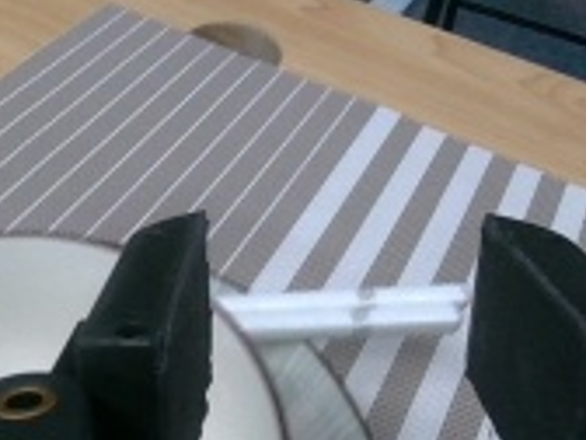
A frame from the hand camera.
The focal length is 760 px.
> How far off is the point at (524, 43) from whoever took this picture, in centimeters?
154.8 centimeters
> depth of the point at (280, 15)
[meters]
0.403 meters
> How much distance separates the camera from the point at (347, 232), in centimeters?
29.7 centimeters
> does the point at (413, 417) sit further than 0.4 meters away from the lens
Nope
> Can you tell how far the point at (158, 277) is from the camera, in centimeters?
8.5 centimeters
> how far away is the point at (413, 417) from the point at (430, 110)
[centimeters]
16.7 centimeters
